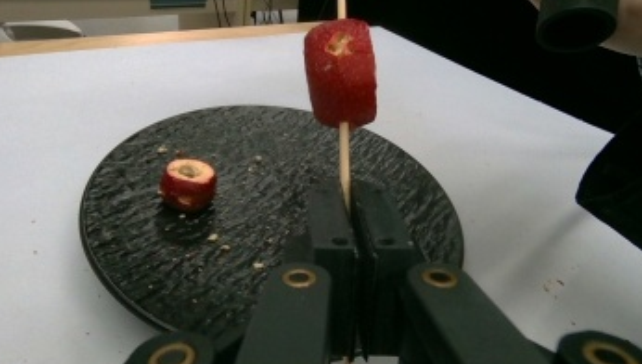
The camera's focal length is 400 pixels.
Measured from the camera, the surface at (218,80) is 38.6 cm away.
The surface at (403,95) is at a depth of 43.5 cm.
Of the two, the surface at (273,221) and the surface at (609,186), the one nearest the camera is the surface at (609,186).
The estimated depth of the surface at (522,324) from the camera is 21.3 cm.
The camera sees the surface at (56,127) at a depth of 28.0 cm.
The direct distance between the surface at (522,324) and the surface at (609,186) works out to 8.1 cm.
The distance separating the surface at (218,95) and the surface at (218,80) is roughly 3.4 cm.
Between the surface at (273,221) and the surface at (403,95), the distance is 26.3 cm.
